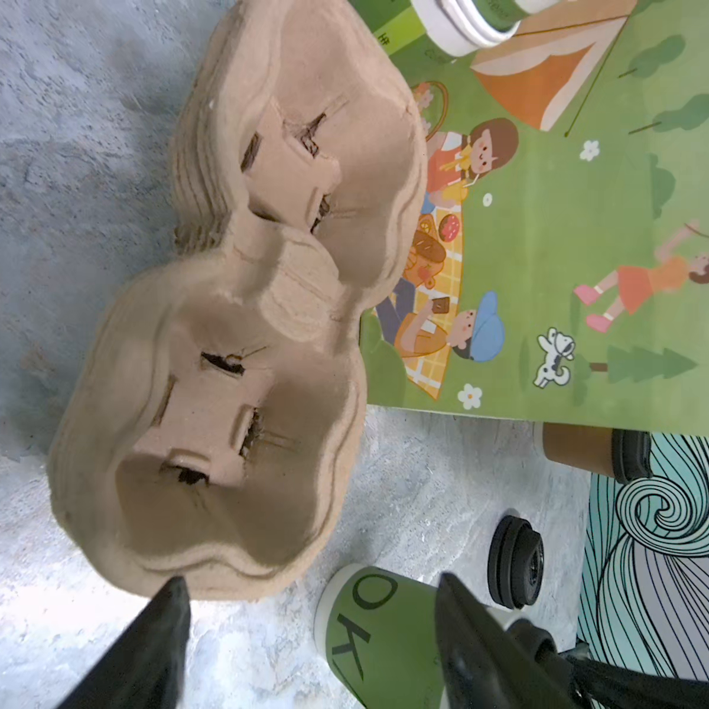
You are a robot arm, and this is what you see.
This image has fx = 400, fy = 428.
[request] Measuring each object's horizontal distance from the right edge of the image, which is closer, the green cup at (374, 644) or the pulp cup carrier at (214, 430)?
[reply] The green cup
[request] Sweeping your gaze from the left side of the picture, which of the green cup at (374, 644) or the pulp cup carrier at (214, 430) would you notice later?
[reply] The green cup
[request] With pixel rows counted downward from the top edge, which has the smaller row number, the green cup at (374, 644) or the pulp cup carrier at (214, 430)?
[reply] The pulp cup carrier
